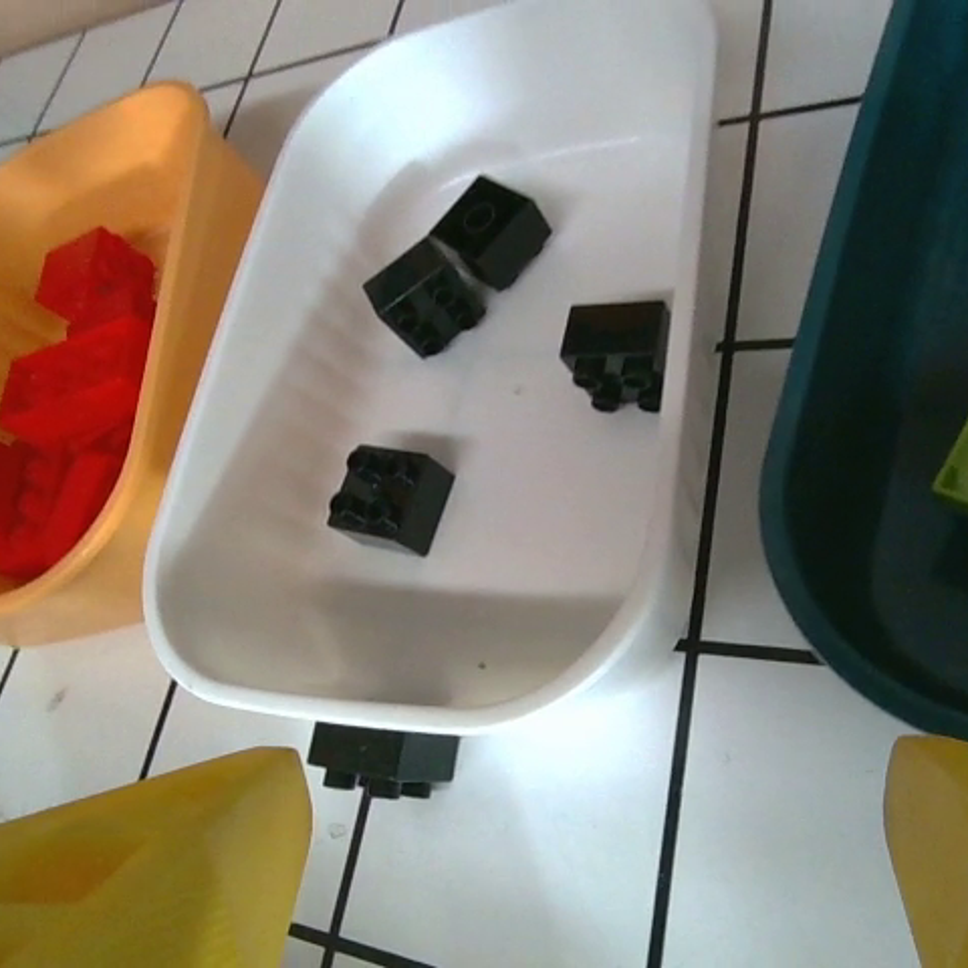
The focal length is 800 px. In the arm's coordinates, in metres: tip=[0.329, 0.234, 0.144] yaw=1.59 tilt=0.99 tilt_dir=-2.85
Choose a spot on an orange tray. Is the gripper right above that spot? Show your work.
Orange tray: pixel (190, 265)
Where the gripper would land: (787, 844)
Offset right in the image ≈ -0.184 m
Offset up in the image ≈ 0.203 m
Image right, in the arm's axes = (cos(yaw), sin(yaw)) = (cos(1.59), sin(1.59)) = (-0.019, 1.000)
Image up, in the arm's axes = (-sin(yaw), cos(yaw)) = (-1.000, -0.019)
Move = offset right × image right + offset up × image up = -0.184 × (-0.019, 1.000) + 0.203 × (-1.000, -0.019) = (-0.200, -0.188) m
New position = tip + move = (0.329, 0.234) + (-0.200, -0.188) = (0.129, 0.046) m
Length of the move = √((-0.200)² + (-0.188)²) = 0.274 m
Lined up (within 0.02 m)? 0.274 ≥ 0.02, so no
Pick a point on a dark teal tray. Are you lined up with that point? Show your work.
Dark teal tray: pixel (878, 305)
Where the gripper would land: (787, 844)
Offset right in the image ≈ 0.048 m
Offset up in the image ≈ 0.132 m
Image right, in the arm's axes = (cos(yaw), sin(yaw)) = (cos(1.59), sin(1.59)) = (-0.019, 1.000)
Image up, in the arm's axes = (-sin(yaw), cos(yaw)) = (-1.000, -0.019)
Move = offset right × image right + offset up × image up = 0.048 × (-0.019, 1.000) + 0.132 × (-1.000, -0.019) = (-0.133, 0.045) m
New position = tip + move = (0.329, 0.234) + (-0.133, 0.045) = (0.196, 0.279) m
Length of the move = √((-0.133)² + 0.045²) = 0.140 m
Lined up (within 0.02 m)? 0.140 ≥ 0.02, so no
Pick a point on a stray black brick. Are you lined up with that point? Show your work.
Stray black brick: pixel (384, 761)
Where the gripper would land: (787, 844)
Offset right in the image ≈ -0.102 m
Offset up in the image ≈ 0.022 m
Image right, in the arm's axes = (cos(yaw), sin(yaw)) = (cos(1.59), sin(1.59)) = (-0.019, 1.000)
Image up, in the arm's axes = (-sin(yaw), cos(yaw)) = (-1.000, -0.019)
Move = offset right × image right + offset up × image up = -0.102 × (-0.019, 1.000) + 0.022 × (-1.000, -0.019) = (-0.020, -0.102) m
New position = tip + move = (0.329, 0.234) + (-0.020, -0.102) = (0.309, 0.132) m
Length of the move = √((-0.020)² + (-0.102)²) = 0.104 m
Lined up (within 0.02 m)? 0.104 ≥ 0.02, so no
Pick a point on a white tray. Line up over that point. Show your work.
White tray: pixel (535, 404)
Where the gripper would land: (787, 844)
Offset right in the image ≈ -0.068 m
Offset up in the image ≈ 0.144 m
Image right, in the arm's axes = (cos(yaw), sin(yaw)) = (cos(1.59), sin(1.59)) = (-0.019, 1.000)
Image up, in the arm's axes = (-sin(yaw), cos(yaw)) = (-1.000, -0.019)
Move = offset right × image right + offset up × image up = -0.068 × (-0.019, 1.000) + 0.144 × (-1.000, -0.019) = (-0.143, -0.071) m
New position = tip + move = (0.329, 0.234) + (-0.143, -0.071) = (0.186, 0.163) m
Length of the move = √((-0.143)² + (-0.071)²) = 0.160 m
Lined up to begin with (within 0.02 m)? 0.160 ≥ 0.02, so no
